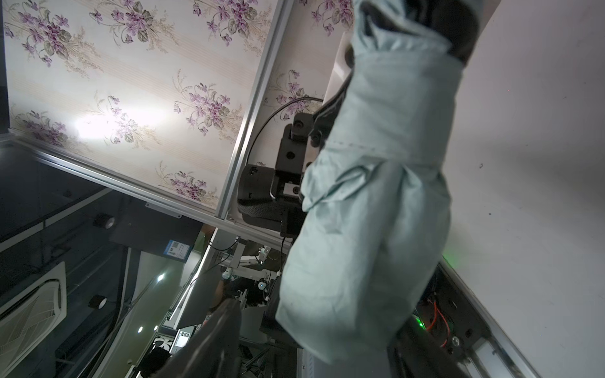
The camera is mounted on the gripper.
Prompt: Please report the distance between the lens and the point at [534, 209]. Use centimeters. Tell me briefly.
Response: Roughly 24.0cm from the viewpoint.

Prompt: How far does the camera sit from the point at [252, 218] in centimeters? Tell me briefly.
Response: Close to 24.5cm.

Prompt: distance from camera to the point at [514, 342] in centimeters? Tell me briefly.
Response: About 21.7cm from the camera.

